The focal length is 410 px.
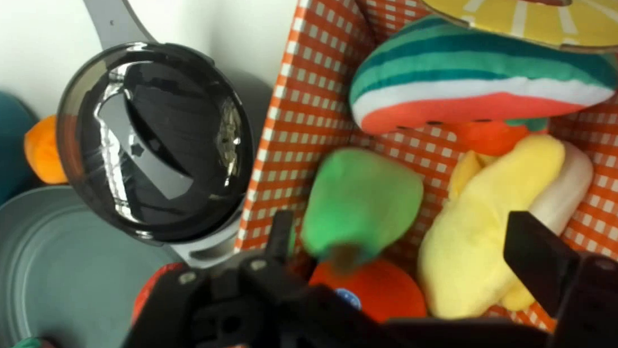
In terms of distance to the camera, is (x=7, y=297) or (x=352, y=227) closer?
(x=352, y=227)

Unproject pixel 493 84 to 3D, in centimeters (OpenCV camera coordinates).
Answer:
(6.8, -3.3, 15.0)

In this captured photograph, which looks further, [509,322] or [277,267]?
[277,267]

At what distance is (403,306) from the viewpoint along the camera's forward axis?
0.782 ft

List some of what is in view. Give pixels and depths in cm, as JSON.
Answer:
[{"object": "yellow banana plush", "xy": [474, 239], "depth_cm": 21.7}, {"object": "watermelon slice", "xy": [480, 81], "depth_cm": 15.2}, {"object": "green pear plush", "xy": [362, 194], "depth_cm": 22.2}]

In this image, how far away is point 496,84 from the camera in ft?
0.490

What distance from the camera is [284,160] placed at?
0.221 metres

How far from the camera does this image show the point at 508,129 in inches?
8.07

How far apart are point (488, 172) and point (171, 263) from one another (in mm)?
246

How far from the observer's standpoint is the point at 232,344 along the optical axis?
0.389 feet

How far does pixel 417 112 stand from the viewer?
178 mm

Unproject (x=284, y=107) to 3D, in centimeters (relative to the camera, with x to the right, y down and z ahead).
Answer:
(-1.2, -3.3, 20.9)

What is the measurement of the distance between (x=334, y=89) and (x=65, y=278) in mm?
295

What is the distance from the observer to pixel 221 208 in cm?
23.3

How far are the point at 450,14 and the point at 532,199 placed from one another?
4.40 inches

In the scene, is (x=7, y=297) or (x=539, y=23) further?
(x=7, y=297)

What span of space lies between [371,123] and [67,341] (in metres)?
0.349

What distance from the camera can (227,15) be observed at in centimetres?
30.3
